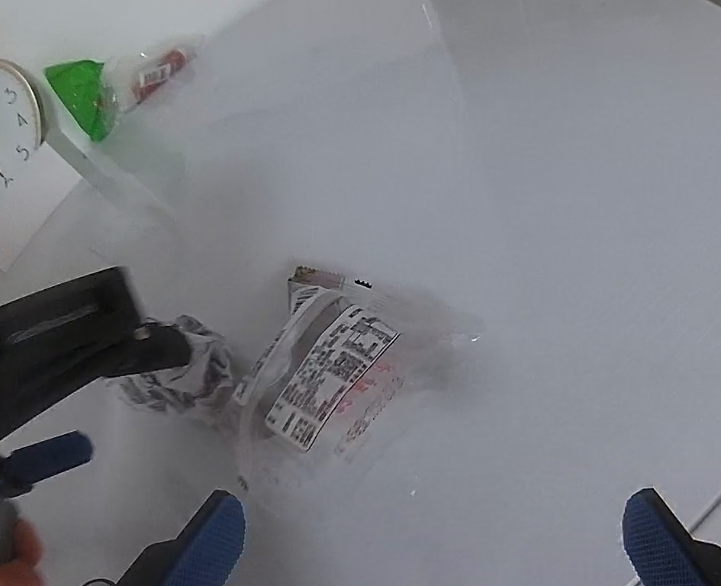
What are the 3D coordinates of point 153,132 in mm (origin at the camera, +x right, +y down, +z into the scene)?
(-257, -202, 517)

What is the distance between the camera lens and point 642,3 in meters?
0.293

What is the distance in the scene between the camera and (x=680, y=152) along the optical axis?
0.665ft

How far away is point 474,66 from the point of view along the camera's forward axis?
0.311 metres

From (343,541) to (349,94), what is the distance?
0.315 metres

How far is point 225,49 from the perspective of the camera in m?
0.584

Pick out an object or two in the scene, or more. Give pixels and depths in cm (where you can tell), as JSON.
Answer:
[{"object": "green-topped clear bag", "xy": [89, 97]}, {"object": "printed label", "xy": [334, 381], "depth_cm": 16.9}, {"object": "white card", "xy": [23, 217]}, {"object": "round white table", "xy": [587, 206], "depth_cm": 20.9}]

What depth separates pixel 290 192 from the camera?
310 mm

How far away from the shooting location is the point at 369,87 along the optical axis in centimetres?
34.7

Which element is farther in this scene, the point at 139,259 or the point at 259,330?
the point at 139,259

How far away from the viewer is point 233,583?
0.184 meters

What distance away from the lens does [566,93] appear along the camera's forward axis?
259 millimetres

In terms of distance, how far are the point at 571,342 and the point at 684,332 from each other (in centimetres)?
4.9

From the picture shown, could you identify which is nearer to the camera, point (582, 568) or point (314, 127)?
point (582, 568)

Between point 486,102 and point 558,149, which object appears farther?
point 486,102

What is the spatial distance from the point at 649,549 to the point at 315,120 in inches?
13.68

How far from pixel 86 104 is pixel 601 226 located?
0.689 meters

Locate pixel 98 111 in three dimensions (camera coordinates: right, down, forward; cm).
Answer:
(-40.1, -28.6, 59.7)
